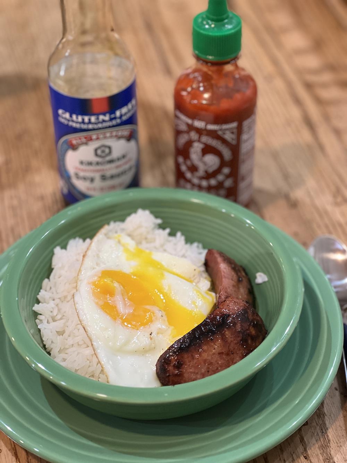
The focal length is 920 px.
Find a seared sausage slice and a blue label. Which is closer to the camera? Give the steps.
Seared sausage slice: at (213, 343), depth ≈ 49.9 cm
Blue label: at (95, 143), depth ≈ 63.7 cm
Depths: 49.9 < 63.7
Closer to the camera: seared sausage slice
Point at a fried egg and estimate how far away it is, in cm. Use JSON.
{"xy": [137, 304], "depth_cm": 53.4}
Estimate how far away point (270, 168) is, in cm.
73.0
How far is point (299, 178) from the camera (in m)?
0.72
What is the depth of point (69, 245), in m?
0.59
